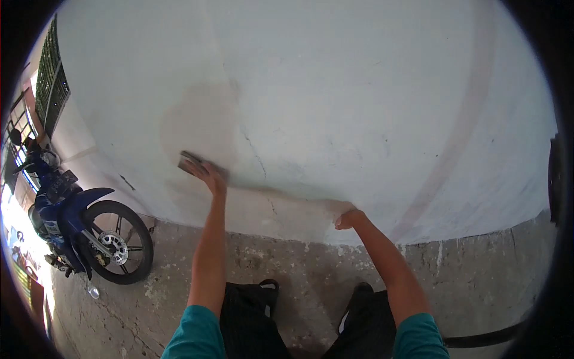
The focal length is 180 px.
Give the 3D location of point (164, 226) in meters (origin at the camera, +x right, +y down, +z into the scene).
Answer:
(-0.813, 0.313, 1.055)

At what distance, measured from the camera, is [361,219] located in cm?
47.0

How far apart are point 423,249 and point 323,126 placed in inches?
34.27

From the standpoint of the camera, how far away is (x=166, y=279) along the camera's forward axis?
790mm

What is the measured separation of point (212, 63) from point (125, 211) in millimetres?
948

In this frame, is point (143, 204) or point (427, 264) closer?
point (427, 264)

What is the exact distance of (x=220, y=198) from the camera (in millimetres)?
460

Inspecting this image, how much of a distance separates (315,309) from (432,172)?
2.240ft

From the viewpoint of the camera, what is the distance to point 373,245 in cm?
37.0

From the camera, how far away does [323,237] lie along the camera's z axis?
2.569ft

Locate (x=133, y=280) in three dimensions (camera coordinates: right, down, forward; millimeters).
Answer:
(-951, 636, 750)

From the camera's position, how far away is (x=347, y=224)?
519mm

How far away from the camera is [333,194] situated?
534 mm

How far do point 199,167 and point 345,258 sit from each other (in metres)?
0.729

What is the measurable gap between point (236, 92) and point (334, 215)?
496 mm

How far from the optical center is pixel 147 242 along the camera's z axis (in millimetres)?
798

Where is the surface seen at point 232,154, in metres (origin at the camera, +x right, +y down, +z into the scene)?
(-0.131, -0.068, 0.472)

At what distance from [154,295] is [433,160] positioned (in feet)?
4.550

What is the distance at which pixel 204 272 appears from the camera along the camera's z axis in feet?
1.004

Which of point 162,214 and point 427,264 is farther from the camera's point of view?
point 162,214
